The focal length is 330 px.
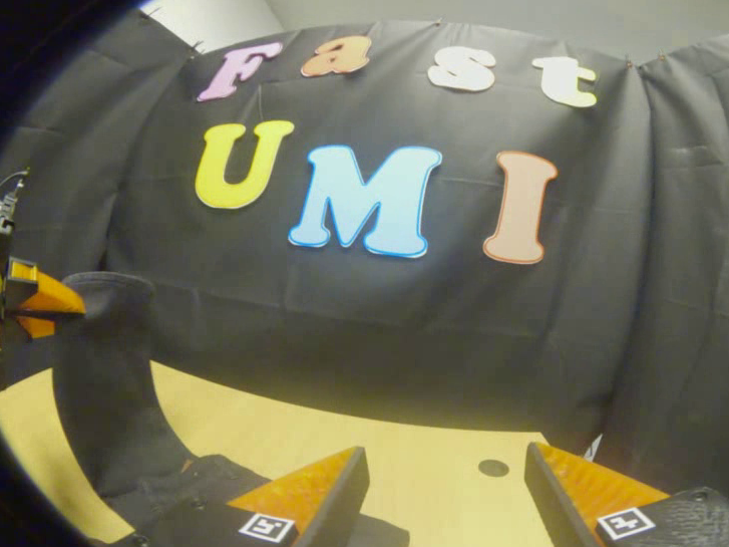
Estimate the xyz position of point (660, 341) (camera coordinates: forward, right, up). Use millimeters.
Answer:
(476, 614, -137)

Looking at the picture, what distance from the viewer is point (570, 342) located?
2.061 feet

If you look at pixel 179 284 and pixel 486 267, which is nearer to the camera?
pixel 486 267

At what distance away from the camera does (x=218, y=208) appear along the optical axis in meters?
0.892

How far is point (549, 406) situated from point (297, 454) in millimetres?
581

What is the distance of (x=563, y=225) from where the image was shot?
0.654 meters

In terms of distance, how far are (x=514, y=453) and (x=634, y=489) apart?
517 mm

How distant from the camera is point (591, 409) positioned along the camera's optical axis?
1.954 feet

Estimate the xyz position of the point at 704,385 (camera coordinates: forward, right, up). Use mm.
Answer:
(313, 588, -198)

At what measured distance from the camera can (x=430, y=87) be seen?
29.91 inches

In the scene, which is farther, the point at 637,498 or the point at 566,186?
the point at 566,186

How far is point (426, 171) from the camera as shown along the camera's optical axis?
0.743m

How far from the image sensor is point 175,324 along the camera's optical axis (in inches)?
36.19

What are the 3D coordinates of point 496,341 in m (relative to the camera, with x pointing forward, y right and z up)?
(0.676, 0.292, -0.167)

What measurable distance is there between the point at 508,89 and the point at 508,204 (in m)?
0.396

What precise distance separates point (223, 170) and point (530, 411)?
112.9 cm

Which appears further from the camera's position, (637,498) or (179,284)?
(179,284)

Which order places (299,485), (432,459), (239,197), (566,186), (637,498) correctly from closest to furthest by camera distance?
(637,498)
(299,485)
(432,459)
(566,186)
(239,197)

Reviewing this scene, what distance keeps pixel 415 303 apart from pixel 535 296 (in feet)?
0.892

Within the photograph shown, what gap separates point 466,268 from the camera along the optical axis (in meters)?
0.704

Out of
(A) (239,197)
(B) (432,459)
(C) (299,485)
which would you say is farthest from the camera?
(A) (239,197)

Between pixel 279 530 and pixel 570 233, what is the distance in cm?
78.8

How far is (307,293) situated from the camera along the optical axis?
79.8 centimetres
